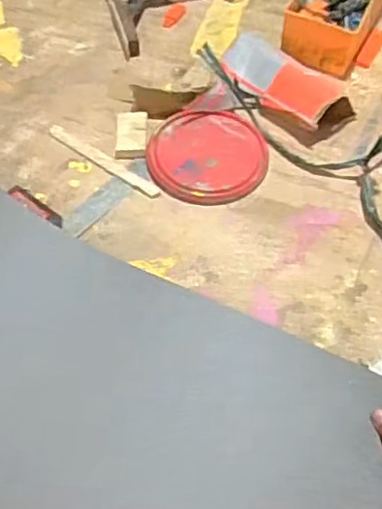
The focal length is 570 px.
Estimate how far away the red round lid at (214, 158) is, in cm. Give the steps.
Edges: (144, 158), (269, 158)
Actual span ≈ 18.3 cm
Span in the image = 269 − 144 = 125 px
Distance = focal length × actual span / span in the image = 570 × 18.3 / 125 = 83.4 cm
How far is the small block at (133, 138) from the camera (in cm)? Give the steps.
Edges: (131, 111), (131, 159)
Actual span ≈ 7.2 cm
Span in the image = 159 − 111 = 48 px
Distance = focal length × actual span / span in the image = 570 × 7.2 / 48 = 85.5 cm
